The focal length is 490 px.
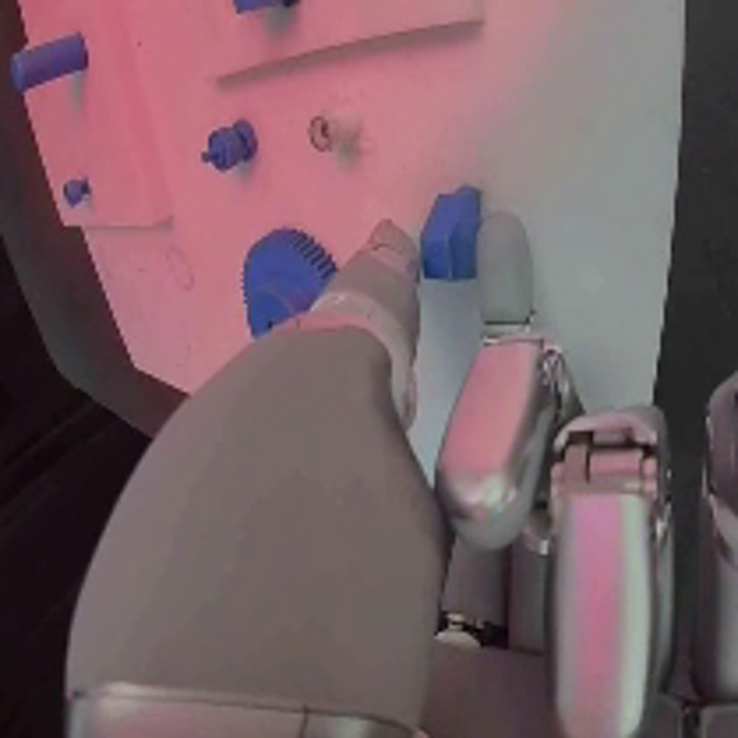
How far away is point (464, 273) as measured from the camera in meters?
0.145

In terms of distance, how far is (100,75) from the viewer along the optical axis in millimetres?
214

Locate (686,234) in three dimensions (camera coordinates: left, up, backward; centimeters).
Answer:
(-8.9, 3.1, -11.6)

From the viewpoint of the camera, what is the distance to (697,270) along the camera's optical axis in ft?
0.387

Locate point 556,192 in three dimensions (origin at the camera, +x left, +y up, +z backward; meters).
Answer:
(-0.055, 0.042, -0.132)

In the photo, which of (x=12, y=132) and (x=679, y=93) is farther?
(x=12, y=132)

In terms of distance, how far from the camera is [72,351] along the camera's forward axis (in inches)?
21.07

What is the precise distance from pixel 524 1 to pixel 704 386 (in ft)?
0.363

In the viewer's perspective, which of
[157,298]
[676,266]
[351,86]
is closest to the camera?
[676,266]

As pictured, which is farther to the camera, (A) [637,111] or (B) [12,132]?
(B) [12,132]

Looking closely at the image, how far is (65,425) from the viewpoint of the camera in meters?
1.083

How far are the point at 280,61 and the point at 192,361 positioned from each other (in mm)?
204

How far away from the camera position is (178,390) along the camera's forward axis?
0.373m

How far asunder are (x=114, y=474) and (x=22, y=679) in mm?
383

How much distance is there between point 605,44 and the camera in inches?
4.08

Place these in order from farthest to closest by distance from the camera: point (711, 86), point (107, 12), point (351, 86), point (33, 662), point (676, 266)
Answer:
point (33, 662)
point (107, 12)
point (351, 86)
point (676, 266)
point (711, 86)

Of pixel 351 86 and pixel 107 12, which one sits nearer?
pixel 351 86

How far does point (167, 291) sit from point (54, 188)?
118 millimetres

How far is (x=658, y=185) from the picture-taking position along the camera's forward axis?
0.113 meters

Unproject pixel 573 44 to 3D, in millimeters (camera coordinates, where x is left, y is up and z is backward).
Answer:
(-52, 69, -108)

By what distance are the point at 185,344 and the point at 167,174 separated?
108 millimetres

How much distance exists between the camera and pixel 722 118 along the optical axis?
0.313ft

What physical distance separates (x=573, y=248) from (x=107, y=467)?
101.5 centimetres
